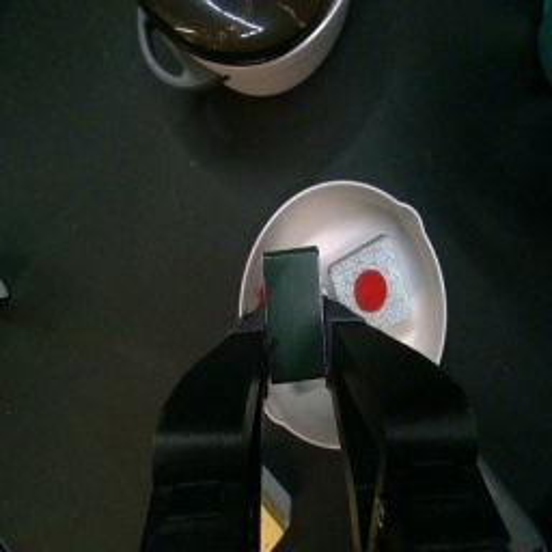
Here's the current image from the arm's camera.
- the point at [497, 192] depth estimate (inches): 7.6
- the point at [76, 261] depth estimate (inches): 9.2
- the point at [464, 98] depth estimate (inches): 7.7
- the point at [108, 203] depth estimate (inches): 9.1
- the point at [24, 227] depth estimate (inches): 9.4
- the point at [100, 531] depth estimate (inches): 9.3
